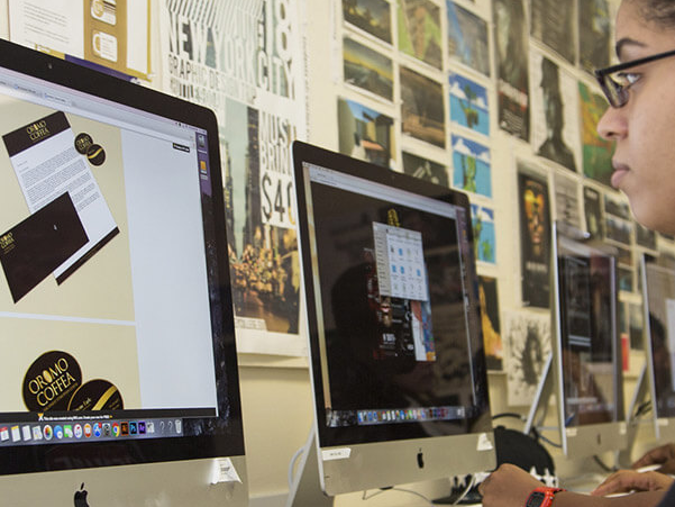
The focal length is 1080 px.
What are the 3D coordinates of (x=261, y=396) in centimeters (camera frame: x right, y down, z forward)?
(-13, 25, 189)

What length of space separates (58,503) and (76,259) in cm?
24

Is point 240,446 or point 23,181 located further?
point 240,446

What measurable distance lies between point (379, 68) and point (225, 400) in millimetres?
1235

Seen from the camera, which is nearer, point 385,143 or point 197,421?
point 197,421

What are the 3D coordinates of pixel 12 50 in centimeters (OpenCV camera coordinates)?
(-32, -20, 107)

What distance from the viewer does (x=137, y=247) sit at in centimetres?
118

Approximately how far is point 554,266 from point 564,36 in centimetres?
136

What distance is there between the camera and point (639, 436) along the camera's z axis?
9.50ft

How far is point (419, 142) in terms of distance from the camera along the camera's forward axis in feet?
8.11

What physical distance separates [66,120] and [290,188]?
35.5 inches

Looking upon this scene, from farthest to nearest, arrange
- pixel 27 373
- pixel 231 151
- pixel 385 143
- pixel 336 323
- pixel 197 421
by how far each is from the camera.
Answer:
1. pixel 385 143
2. pixel 231 151
3. pixel 336 323
4. pixel 197 421
5. pixel 27 373

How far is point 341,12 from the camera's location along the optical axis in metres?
2.24

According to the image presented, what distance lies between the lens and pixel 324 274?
1539 mm

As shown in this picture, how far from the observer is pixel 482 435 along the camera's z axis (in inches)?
74.2

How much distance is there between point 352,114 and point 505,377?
94 cm

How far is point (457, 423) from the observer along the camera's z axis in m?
1.82

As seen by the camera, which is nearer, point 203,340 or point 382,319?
point 203,340

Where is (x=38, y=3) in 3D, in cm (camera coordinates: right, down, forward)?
(-41, -34, 150)

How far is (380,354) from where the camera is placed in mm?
1629

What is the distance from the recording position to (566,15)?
344cm

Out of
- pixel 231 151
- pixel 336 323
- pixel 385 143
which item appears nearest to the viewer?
pixel 336 323

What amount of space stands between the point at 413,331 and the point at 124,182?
686 mm
